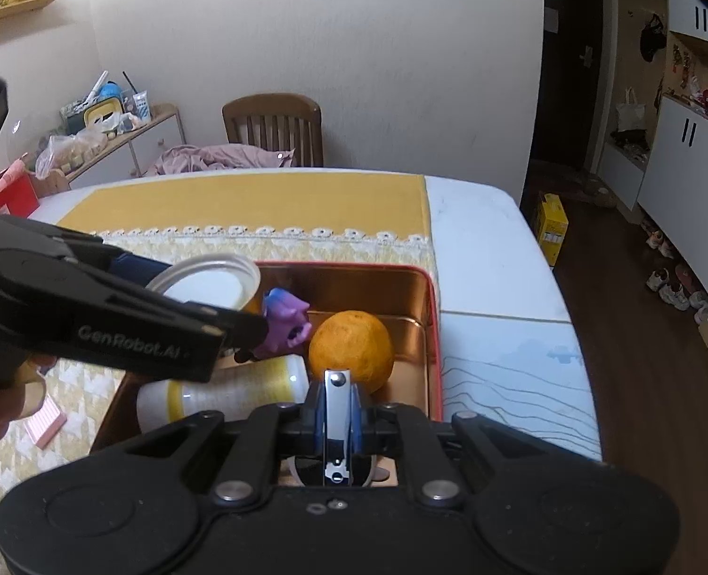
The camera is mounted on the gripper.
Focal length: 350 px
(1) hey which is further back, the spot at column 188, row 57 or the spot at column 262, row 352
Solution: the spot at column 188, row 57
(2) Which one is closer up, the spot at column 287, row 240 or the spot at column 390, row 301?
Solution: the spot at column 390, row 301
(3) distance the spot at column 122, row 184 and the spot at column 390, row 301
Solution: approx. 0.636 metres
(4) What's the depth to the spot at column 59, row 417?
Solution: approx. 0.204 metres
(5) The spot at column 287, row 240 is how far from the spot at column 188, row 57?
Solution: approx. 1.099 metres
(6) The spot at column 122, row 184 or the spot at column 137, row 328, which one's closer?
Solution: the spot at column 137, row 328
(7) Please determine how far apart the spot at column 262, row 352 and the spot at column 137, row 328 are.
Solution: approx. 0.131 metres
